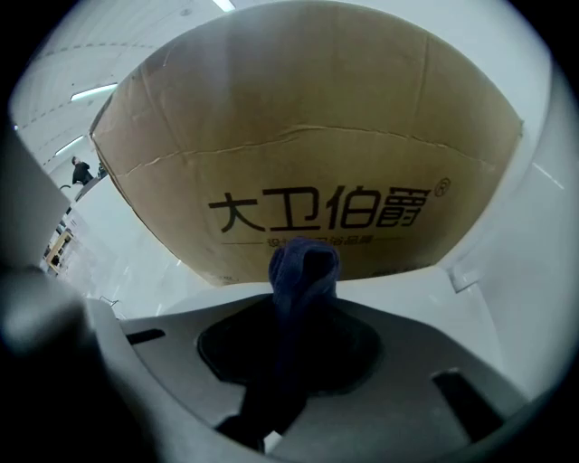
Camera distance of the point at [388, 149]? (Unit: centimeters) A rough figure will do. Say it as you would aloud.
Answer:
Thirteen centimetres.
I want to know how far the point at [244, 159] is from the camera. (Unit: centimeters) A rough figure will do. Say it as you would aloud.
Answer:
Fifteen centimetres.
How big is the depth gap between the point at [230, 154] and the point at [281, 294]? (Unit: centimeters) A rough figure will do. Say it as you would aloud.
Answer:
Five centimetres.
